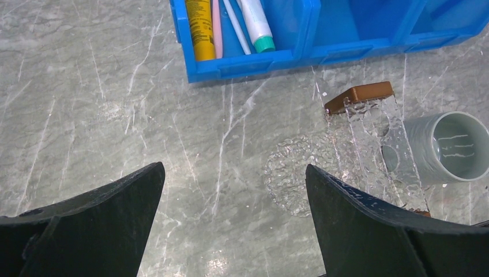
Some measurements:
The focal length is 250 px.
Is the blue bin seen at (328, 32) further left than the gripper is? Nope
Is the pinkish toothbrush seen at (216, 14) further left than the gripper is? Yep
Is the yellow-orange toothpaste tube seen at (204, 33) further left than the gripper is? Yep
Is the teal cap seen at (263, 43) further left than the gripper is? Nope
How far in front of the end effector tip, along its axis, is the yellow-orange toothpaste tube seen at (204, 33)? 25 centimeters
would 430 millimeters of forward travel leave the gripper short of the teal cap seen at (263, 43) Nope
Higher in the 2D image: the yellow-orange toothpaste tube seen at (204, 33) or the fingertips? The yellow-orange toothpaste tube seen at (204, 33)
